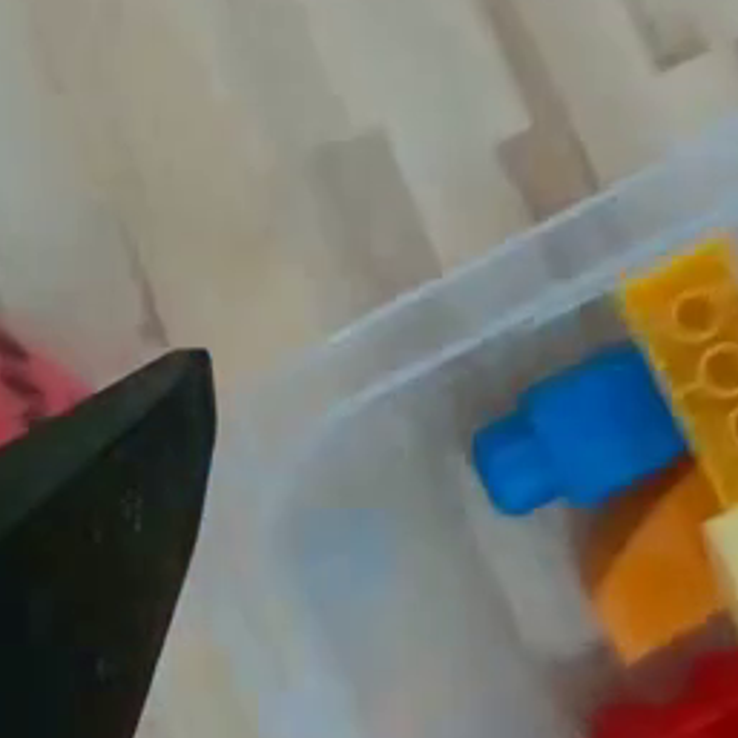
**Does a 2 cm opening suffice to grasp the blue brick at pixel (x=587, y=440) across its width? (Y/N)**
N

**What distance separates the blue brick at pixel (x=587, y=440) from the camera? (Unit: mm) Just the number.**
256

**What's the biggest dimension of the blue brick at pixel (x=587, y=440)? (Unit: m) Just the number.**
0.054

